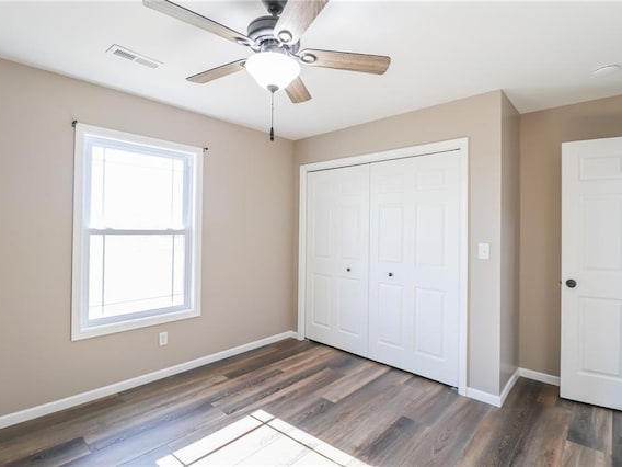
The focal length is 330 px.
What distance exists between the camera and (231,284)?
3.56 metres

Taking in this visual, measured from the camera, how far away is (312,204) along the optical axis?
4.06 m

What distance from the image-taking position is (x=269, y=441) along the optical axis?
2124 mm

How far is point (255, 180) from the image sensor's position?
3.78 m

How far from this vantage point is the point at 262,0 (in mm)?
1521

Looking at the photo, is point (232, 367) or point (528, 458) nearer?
point (528, 458)

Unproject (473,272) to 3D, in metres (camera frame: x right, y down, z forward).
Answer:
(1.36, 0.32, 2.73)

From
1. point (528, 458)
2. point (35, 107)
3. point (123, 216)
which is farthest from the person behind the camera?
point (123, 216)

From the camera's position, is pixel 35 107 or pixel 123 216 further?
pixel 123 216

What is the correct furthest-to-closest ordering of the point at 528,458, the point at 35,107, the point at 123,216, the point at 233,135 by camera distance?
the point at 233,135, the point at 123,216, the point at 35,107, the point at 528,458

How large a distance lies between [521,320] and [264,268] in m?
2.71

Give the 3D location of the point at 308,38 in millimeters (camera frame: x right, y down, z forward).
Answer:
(-14, -1149, 1951)

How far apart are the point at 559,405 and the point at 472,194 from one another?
179 centimetres

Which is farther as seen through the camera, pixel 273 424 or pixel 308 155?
pixel 308 155

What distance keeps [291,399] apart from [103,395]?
1.50 meters

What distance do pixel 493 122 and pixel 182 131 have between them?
2732mm

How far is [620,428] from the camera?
225 centimetres

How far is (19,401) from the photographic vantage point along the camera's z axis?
2305 millimetres

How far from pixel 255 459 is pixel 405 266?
203 centimetres

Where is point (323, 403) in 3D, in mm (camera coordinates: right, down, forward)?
(101, 1332, 2581)

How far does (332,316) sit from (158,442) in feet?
7.07

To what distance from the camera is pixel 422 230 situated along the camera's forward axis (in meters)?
3.07

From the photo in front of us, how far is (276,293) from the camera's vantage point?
405 cm
